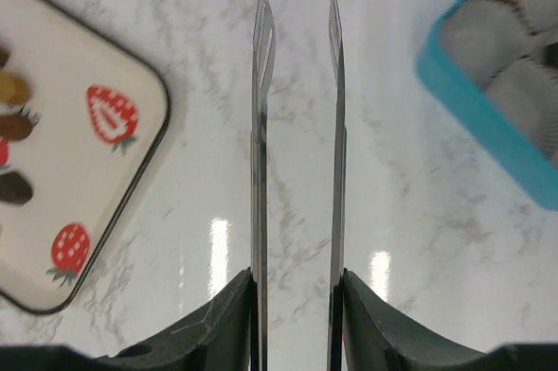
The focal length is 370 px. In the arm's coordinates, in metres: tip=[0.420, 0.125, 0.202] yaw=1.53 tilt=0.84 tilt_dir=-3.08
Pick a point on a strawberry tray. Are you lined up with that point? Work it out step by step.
Strawberry tray: pixel (98, 104)
Where the gripper would land, going straight down: (321, 243)
Gap right in the image ≈ -0.208 m
Gap up in the image ≈ 0.131 m
Image right, in the arm's axes = (cos(yaw), sin(yaw)) = (cos(1.53), sin(1.53)) = (0.041, 0.999)
Image up, in the arm's axes = (-sin(yaw), cos(yaw)) = (-0.999, 0.041)
Move = gap right * image right + gap up * image up = -0.208 * (0.041, 0.999) + 0.131 * (-0.999, 0.041) = (-0.139, -0.202) m
Goal = tip + move = (0.420, 0.125) + (-0.139, -0.202) = (0.281, -0.077) m
Distance to move = sqrt((-0.139)^2 + (-0.202)^2) = 0.245 m
Lined up (within 0.02 m)? 0.245 >= 0.02, so no
